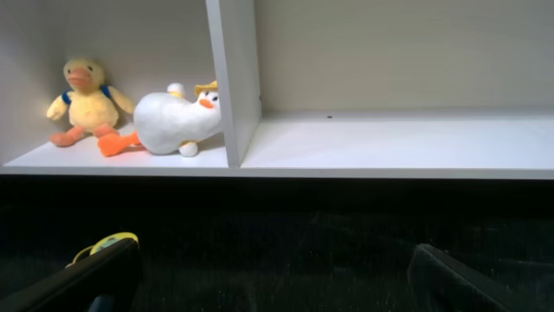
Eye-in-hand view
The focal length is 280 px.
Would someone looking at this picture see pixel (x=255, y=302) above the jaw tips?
no
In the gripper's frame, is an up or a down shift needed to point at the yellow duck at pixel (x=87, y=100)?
down
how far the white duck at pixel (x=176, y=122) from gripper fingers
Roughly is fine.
270 mm
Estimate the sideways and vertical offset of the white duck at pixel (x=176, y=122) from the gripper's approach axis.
left by 121 mm; down by 46 mm
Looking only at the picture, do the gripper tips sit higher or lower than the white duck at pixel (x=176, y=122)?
lower
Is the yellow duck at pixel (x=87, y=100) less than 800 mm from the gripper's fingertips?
yes
